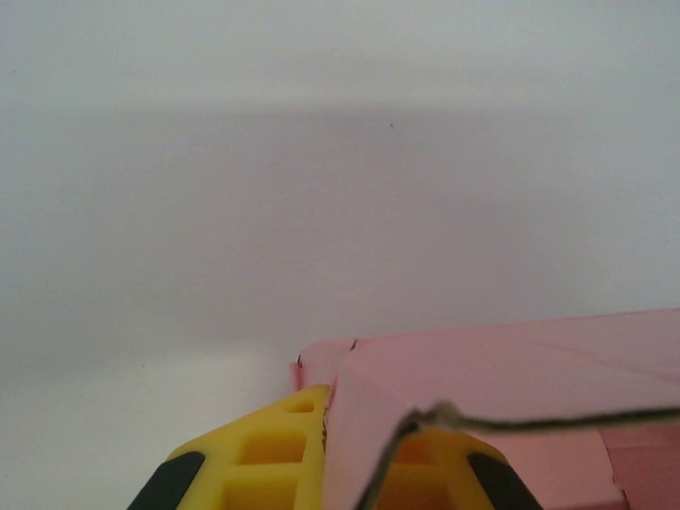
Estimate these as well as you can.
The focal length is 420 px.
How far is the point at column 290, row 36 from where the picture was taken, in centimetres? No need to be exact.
25

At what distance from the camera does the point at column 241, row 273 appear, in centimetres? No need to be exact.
20

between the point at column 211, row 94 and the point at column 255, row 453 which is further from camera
point at column 211, row 94

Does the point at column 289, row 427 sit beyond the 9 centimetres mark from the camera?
No

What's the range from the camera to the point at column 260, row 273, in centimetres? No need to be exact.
20

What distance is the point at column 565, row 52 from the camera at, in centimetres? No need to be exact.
31

